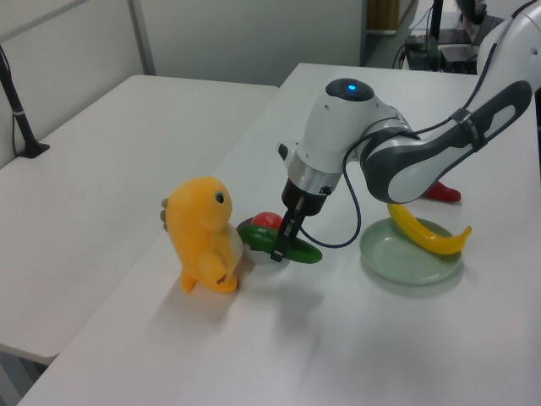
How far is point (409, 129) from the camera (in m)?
0.786
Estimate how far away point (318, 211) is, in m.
0.886
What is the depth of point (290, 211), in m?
0.878
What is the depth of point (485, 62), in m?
0.740
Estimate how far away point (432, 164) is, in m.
0.733
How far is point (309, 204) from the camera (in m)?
0.860
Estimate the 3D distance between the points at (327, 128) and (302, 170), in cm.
8.8
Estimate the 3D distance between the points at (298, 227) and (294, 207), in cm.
5.3
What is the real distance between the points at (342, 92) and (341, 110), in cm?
2.7
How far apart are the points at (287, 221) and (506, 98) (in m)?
0.386
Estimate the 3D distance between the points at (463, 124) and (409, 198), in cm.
12.7
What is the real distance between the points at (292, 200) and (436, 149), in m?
0.252
